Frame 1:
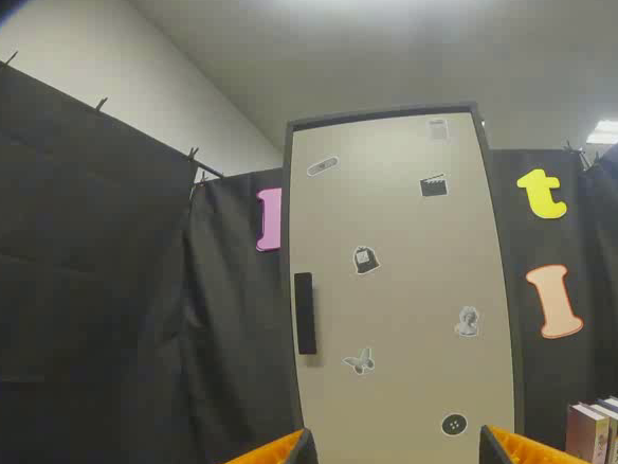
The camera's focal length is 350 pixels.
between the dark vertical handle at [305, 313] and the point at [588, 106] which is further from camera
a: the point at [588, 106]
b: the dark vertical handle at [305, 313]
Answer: a
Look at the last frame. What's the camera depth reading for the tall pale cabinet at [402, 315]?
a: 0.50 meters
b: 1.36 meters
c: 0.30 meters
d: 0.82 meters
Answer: a
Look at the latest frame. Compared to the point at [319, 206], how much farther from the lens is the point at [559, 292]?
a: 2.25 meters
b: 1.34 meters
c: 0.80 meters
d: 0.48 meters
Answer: d
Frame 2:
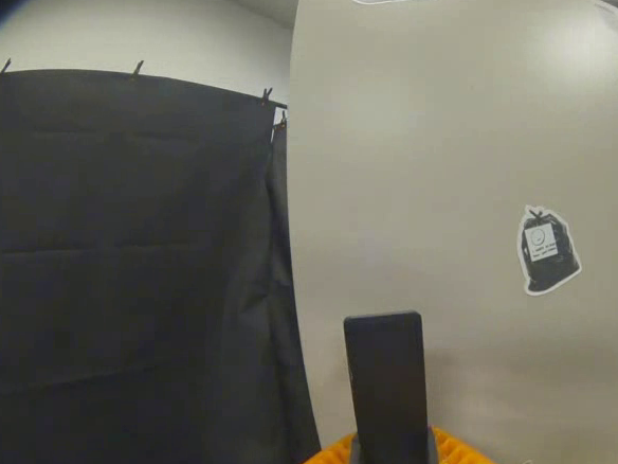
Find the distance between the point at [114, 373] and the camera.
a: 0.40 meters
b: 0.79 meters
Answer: b
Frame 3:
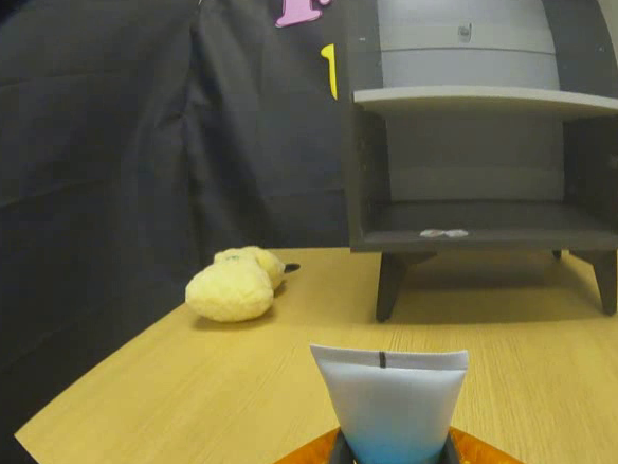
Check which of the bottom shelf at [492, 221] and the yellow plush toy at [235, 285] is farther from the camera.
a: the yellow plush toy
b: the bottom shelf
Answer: a
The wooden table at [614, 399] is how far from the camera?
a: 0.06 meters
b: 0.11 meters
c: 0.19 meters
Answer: c
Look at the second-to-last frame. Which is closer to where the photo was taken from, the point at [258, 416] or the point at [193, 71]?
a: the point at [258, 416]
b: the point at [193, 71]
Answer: a
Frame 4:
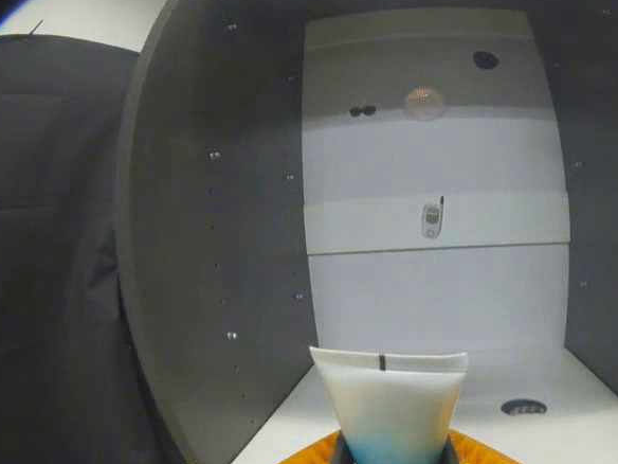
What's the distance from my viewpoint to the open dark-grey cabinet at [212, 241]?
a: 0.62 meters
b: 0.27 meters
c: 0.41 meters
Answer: b
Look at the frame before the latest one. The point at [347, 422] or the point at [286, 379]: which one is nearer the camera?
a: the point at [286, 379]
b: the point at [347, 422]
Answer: b
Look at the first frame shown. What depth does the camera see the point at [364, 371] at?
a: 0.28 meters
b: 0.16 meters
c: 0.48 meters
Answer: c
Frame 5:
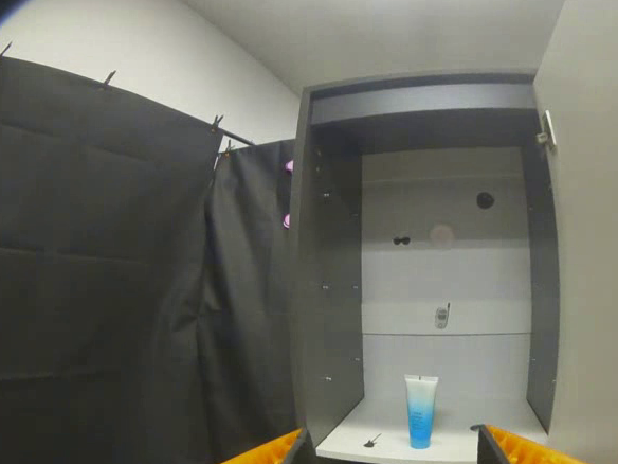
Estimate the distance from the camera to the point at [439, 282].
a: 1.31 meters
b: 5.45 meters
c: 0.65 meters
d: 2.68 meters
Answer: c
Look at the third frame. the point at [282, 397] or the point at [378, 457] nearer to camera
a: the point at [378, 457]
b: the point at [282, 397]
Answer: a
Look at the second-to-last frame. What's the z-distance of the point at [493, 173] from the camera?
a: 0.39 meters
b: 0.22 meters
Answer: a
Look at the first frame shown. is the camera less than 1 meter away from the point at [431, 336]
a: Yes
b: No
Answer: a
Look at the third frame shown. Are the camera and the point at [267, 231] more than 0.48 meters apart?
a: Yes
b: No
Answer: a
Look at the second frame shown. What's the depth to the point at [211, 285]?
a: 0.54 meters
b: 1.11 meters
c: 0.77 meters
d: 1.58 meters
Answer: b
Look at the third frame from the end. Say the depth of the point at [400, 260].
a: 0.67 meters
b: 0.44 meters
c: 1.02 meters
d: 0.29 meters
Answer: b
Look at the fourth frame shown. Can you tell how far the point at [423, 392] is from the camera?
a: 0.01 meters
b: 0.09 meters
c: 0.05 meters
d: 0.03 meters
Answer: b
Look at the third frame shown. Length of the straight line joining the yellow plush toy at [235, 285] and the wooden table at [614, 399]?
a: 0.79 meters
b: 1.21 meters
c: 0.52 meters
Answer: c
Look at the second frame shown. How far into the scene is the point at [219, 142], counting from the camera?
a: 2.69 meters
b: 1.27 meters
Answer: b
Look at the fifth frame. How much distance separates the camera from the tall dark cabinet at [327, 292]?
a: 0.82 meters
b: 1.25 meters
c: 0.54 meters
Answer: c
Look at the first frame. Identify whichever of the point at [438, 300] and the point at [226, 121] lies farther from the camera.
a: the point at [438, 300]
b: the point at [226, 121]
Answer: b
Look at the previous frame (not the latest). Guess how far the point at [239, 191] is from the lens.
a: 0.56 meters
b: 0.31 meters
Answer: b
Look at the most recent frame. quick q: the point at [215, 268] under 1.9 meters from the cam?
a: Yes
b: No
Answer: a
